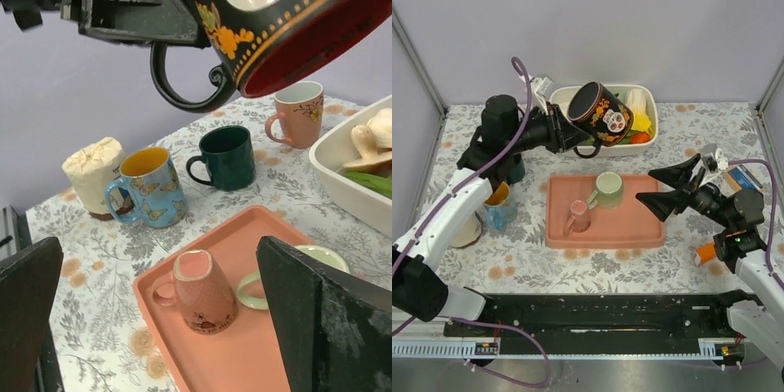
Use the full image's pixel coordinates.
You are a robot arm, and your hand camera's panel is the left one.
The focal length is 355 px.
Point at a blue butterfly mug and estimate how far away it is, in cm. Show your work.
Position in the image: (152, 188)
Endpoints: (130, 156), (154, 227)
Size in the image = √((154 - 130)² + (227 - 156)²) = 75 px
True size ≈ 12.7 cm
Depth = focal length · true size / size in the image = 355 · 12.7 / 75 = 60.1 cm
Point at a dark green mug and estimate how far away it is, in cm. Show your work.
Position in the image: (228, 155)
Endpoints: (214, 129), (223, 190)
Size in the image = √((223 - 214)² + (190 - 129)²) = 62 px
True size ≈ 11.1 cm
Depth = focal length · true size / size in the image = 355 · 11.1 / 62 = 63.6 cm
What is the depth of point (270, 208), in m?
0.564
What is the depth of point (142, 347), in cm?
44.6
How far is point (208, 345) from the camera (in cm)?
40.4
